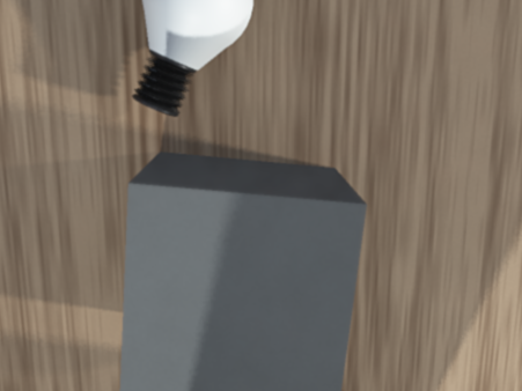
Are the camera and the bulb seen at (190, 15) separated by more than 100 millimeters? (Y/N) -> Y
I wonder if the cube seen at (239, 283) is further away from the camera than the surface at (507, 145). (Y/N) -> N
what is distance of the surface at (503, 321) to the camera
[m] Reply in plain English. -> The surface at (503, 321) appears at a camera distance of 0.179 meters.
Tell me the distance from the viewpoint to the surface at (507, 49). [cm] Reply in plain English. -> The range from the camera to the surface at (507, 49) is 16.4 centimeters.
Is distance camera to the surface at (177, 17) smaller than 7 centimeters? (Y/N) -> N
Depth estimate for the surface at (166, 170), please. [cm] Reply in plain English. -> Looking through the camera, the surface at (166, 170) is about 14.0 centimeters away.
